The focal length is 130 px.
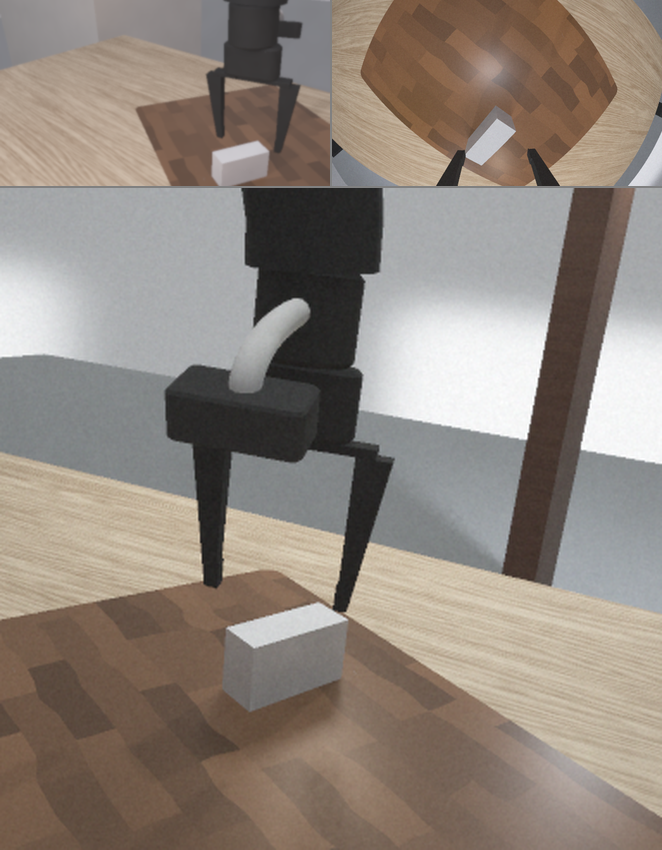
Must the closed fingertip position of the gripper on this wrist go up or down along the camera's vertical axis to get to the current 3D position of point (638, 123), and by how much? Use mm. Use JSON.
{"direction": "down", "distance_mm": 22}

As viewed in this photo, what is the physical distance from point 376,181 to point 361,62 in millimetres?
2609

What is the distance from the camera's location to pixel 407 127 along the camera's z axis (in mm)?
195

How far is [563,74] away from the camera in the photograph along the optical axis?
0.181 meters

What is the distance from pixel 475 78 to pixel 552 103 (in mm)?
122

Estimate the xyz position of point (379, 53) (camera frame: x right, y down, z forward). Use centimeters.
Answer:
(-20.4, -6.8, 15.8)

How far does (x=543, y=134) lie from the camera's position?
0.207m

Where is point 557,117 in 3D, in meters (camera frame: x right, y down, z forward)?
(0.100, 0.041, 0.200)

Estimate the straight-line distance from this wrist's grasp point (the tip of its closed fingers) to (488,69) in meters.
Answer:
0.107

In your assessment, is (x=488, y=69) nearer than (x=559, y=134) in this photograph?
Yes

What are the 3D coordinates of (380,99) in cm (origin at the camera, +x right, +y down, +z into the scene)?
(-21.6, 1.2, 17.9)

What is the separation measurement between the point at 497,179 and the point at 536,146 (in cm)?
10.8

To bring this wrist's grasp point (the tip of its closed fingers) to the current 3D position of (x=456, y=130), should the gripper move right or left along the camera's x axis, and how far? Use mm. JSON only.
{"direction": "left", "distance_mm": 63}

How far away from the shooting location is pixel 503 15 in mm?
157

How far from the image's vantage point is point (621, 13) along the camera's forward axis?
151 mm

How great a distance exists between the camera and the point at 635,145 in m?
0.256

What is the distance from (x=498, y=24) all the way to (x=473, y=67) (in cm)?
6.7

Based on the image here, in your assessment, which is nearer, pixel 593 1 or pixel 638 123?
pixel 593 1

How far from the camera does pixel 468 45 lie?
0.166 meters

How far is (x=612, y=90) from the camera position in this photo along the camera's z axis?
19.2 cm

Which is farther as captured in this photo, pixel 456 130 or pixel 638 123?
pixel 638 123

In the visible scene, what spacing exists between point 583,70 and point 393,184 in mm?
2353

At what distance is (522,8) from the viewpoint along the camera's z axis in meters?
0.155

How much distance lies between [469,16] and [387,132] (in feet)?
0.871

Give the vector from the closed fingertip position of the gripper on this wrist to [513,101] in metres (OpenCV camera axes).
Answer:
(0.025, -0.057, 0.047)
